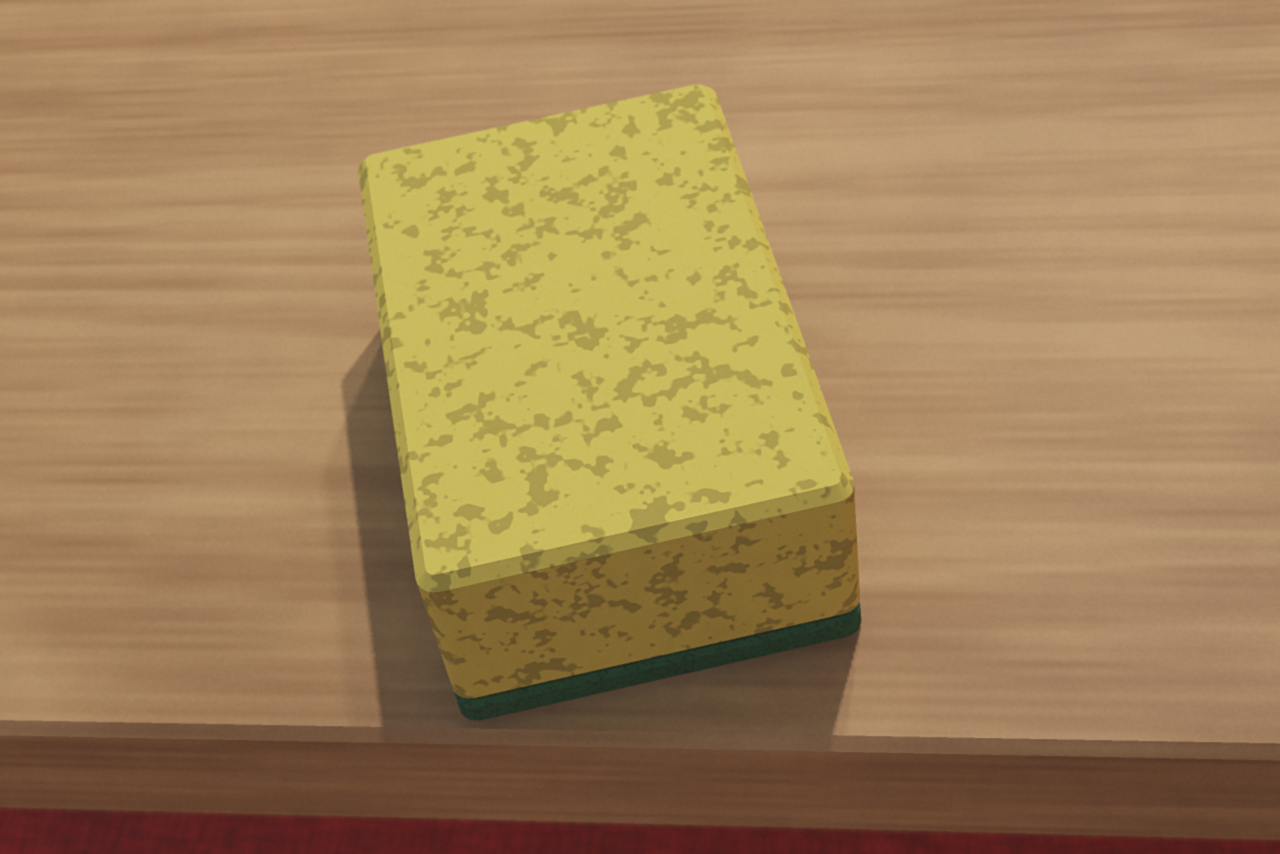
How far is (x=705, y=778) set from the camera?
0.335 metres

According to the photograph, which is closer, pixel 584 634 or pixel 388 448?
pixel 584 634

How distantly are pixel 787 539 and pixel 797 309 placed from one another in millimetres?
90

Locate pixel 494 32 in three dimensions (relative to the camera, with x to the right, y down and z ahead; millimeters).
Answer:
(-35, -96, 467)

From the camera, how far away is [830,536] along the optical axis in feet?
1.033

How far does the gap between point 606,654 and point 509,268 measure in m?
0.074

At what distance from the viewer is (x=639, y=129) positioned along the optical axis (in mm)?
373

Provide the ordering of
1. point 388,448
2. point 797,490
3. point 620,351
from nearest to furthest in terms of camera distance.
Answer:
point 797,490 < point 620,351 < point 388,448

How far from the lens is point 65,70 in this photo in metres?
0.478

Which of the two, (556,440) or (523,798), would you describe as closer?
(556,440)

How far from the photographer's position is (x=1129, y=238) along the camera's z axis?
39.5 centimetres

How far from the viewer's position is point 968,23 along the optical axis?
44.8 cm

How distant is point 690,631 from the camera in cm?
32.7

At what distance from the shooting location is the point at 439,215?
0.363 metres

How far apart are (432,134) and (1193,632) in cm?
21.0

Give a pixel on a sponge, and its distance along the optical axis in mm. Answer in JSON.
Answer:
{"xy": [602, 406], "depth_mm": 326}

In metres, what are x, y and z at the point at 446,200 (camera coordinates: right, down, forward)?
(-0.037, -0.043, 0.366)

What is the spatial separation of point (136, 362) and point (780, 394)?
15.4 centimetres
